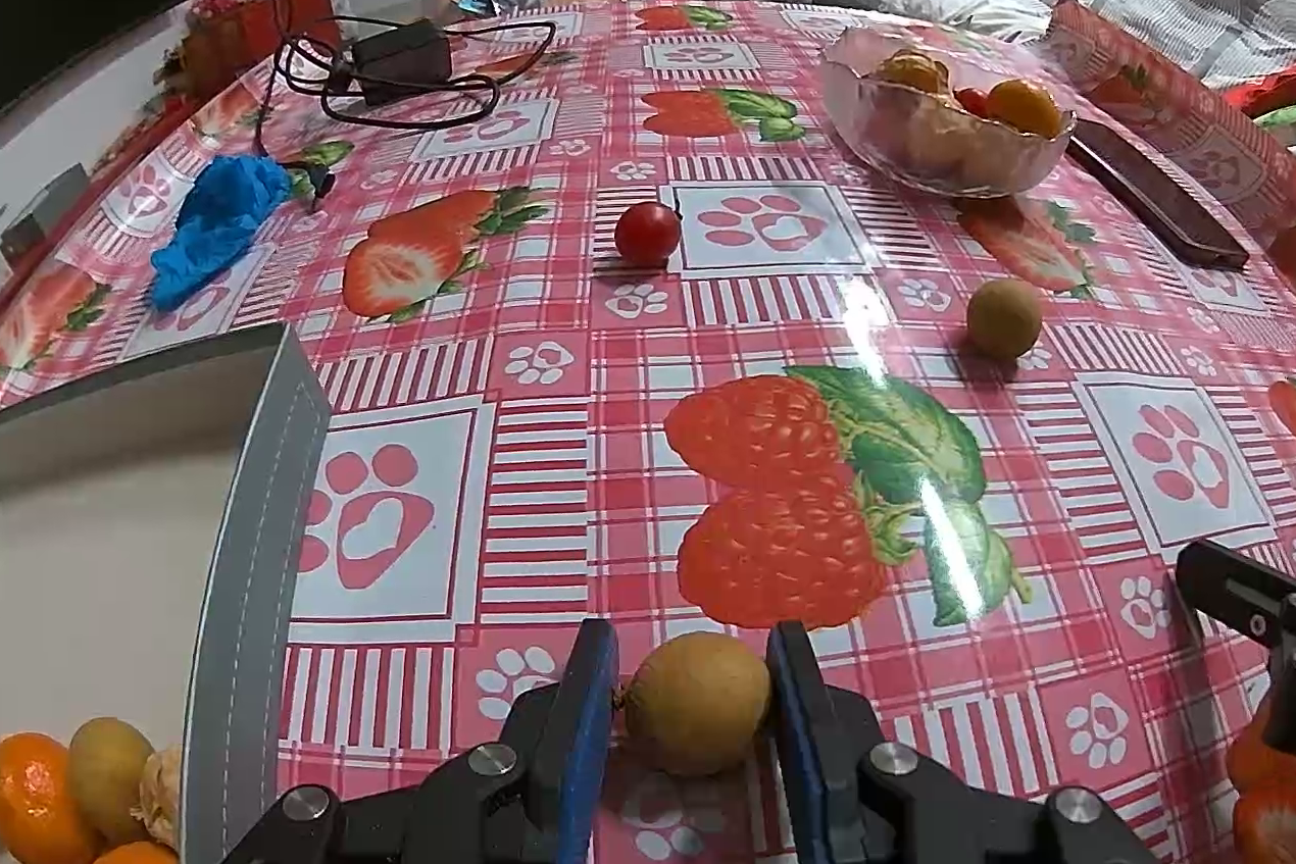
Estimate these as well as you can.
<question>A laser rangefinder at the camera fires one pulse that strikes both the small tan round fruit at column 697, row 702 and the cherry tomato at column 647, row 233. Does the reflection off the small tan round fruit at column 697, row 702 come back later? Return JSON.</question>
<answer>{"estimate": "no"}</answer>
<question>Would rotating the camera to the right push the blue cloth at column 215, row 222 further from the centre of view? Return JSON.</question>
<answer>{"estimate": "yes"}</answer>
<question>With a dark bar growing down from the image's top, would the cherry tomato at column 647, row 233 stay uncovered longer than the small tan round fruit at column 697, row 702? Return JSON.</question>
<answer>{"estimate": "no"}</answer>
